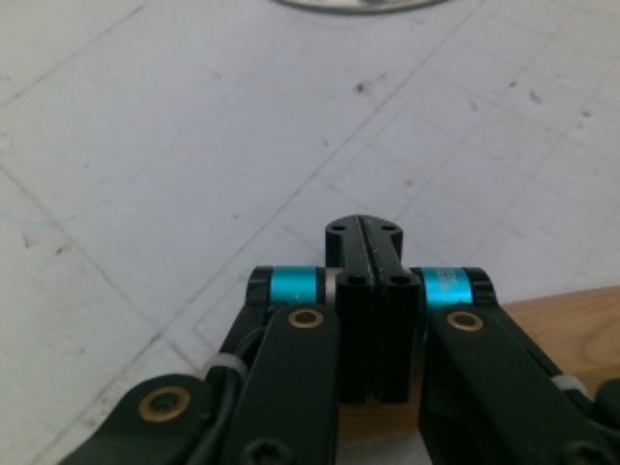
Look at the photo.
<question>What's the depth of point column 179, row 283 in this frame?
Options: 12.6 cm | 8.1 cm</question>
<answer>12.6 cm</answer>
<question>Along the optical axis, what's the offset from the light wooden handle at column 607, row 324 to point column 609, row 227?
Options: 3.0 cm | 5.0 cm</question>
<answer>3.0 cm</answer>
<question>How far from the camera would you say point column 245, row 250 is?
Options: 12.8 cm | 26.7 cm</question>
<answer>12.8 cm</answer>
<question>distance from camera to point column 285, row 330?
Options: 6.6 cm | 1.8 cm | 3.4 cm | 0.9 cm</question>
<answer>6.6 cm</answer>
